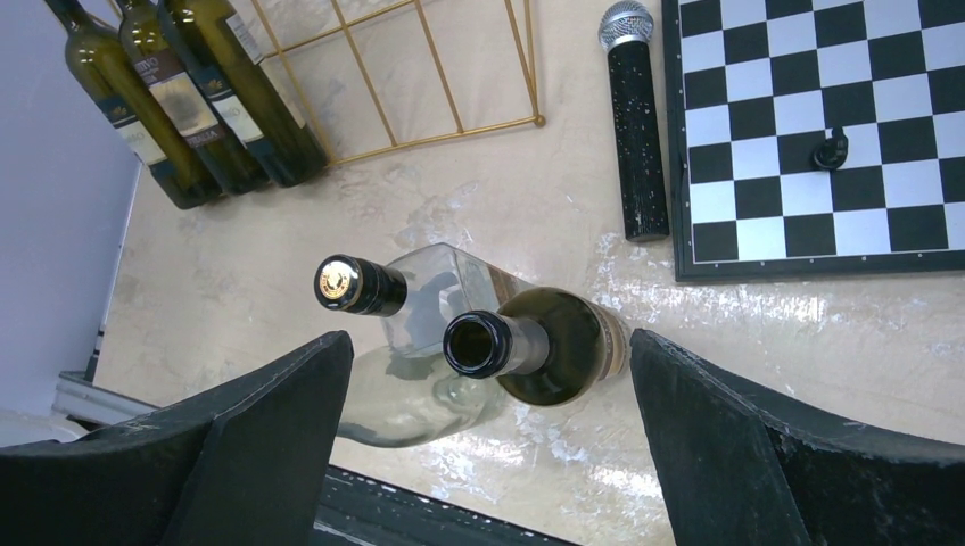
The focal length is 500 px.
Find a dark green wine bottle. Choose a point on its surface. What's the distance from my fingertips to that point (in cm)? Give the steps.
Where the fingertips would meet: pixel (485, 367), depth: about 14.8 cm
Dark green wine bottle: pixel (530, 344), depth: about 22.9 cm
Forward = object depth - fingertip depth = 22.9 - 14.8 = 8.1 cm
Right of the fingertips: about 2.0 cm
Down from the fingertips: about 0.3 cm
Total distance = sqrt(forward^2 + right^2 + down^2) = sqrt(8.1^2 + 2.0^2 + 0.3^2) = 8.3 cm
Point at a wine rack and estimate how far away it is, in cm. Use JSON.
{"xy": [299, 48], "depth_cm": 67.0}
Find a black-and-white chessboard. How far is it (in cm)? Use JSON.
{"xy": [789, 68], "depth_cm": 42.2}
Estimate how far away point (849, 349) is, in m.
0.396
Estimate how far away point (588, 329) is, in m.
0.290
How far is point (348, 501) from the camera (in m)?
0.540
